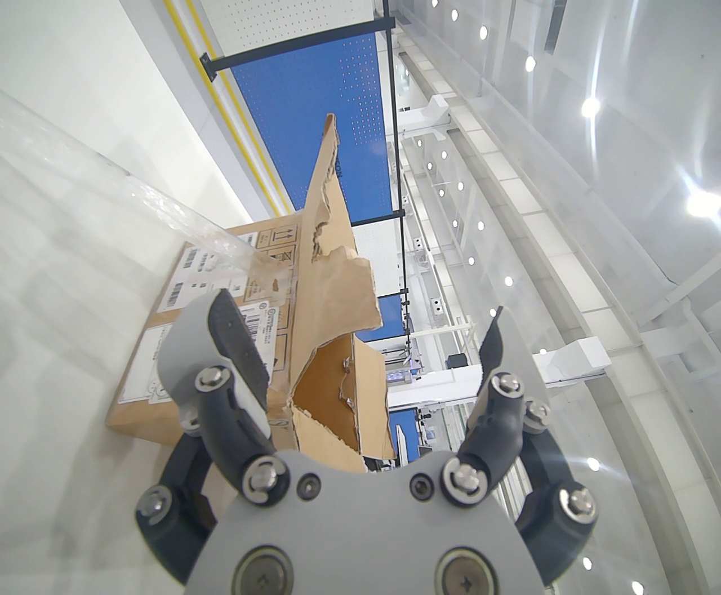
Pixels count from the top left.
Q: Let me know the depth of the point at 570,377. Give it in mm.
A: ~4282 mm.
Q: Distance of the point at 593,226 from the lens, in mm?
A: ~4786 mm.
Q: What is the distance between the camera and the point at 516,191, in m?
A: ~5.877 m.
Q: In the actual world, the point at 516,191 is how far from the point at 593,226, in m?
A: ~1.748 m.
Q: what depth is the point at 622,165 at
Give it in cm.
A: ~406.1 cm.
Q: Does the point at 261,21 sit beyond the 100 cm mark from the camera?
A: Yep.
